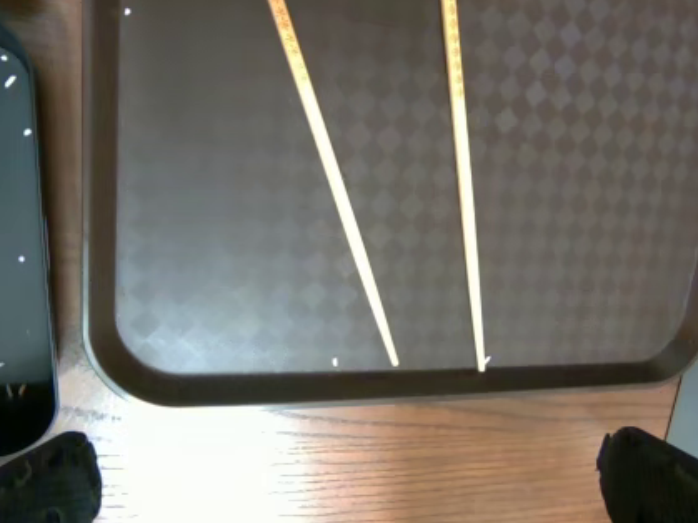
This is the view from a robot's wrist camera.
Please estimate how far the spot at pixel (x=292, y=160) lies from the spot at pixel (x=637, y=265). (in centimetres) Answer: Roughly 24.5 cm.
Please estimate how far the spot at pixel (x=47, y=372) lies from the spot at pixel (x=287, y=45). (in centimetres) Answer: Roughly 20.1 cm.
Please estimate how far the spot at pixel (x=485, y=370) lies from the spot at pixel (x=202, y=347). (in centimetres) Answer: Roughly 17.7 cm.
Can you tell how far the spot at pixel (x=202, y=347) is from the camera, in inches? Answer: Roughly 11.3 in.
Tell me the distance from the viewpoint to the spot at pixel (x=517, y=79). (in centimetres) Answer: Roughly 31.0 cm.
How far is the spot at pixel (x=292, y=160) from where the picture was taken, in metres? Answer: Roughly 0.281 m.
